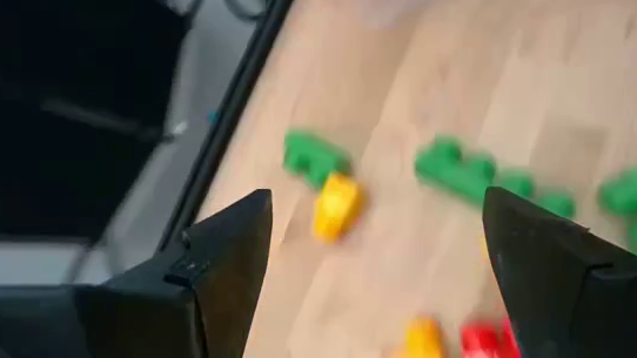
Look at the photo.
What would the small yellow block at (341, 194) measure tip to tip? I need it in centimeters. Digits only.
6.2

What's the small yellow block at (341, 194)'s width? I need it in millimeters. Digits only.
42

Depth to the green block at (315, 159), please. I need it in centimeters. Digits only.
36.4

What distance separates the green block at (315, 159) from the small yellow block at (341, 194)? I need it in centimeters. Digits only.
4.4

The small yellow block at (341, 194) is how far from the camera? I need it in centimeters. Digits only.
34.5

